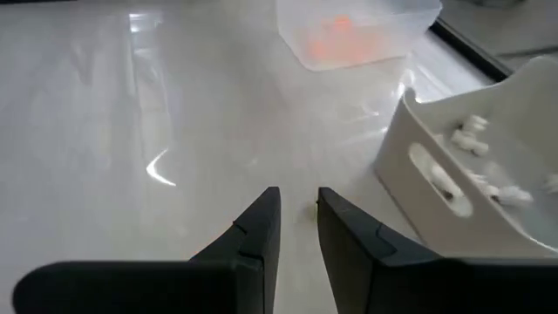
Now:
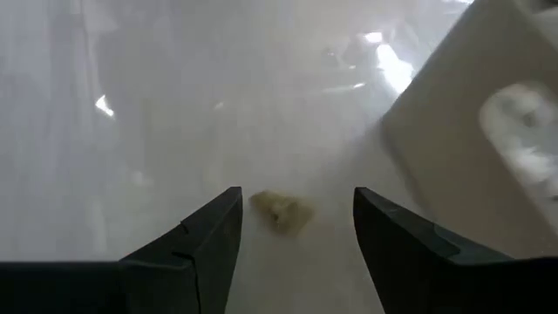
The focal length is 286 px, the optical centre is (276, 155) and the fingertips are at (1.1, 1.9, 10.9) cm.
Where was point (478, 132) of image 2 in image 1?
[412, 162]
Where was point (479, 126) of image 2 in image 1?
[410, 159]
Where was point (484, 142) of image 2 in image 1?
[415, 167]
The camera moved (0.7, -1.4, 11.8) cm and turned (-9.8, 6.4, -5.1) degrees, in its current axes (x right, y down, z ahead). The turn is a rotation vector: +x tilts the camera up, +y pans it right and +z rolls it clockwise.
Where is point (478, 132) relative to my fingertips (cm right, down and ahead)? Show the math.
Same point in image 1: (412, 162)
Lens distortion: small
Corrected for the turn = (412, 162) rotated by (9.8, -6.4, 5.1) degrees = (376, 124)
Disparity in x = 376 - 478 = -102 px
Pixels from centre = 376 - 276 = 100 px
Depth = (focal length * move right - pixels from centre * move ahead) / disparity = (286 * 0.7 - 100 * 11.8) / (-102) = (200.2 - 1180) / (-102) = -979.8 / (-102) = 9.6 cm
Right of the camera = (x - centre x) * depth / focal length = (478 - 276) * 9.6 / 286 = 6.8 cm
Down from the camera = (y - centre y) * depth / focal length = (132 - 155) * 9.6 / 286 = -0.8 cm
From the fingertips = (right, down, depth) - fingertips = (6.8, -0.8, 9.6) - (1.1, 1.9, 10.9) = (5.7, -2.7, -1.3) cm
Is that point where the fingertips would close? no
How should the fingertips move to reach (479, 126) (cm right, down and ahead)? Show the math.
Same point in image 1: (410, 159)
Lens distortion: small
Corrected for the turn = (410, 159) rotated by (9.8, -6.4, 5.1) degrees = (375, 121)
Disparity in x = 375 - 479 = -104 px
Pixels from centre = 375 - 276 = 99 px
Depth = (focal length * move right - pixels from centre * move ahead) / disparity = (286 * 0.7 - 99 * 11.8) / (-104) = (200.2 - 1168.2) / (-104) = -968 / (-104) = 9.3 cm
Right of the camera = (x - centre x) * depth / focal length = (479 - 276) * 9.3 / 286 = 6.6 cm
Down from the camera = (y - centre y) * depth / focal length = (126 - 155) * 9.3 / 286 = -0.9 cm
From the fingertips = (right, down, depth) - fingertips = (6.6, -0.9, 9.3) - (1.1, 1.9, 10.9) = (5.5, -2.8, -1.6) cm
Is that point where the fingertips would close? no
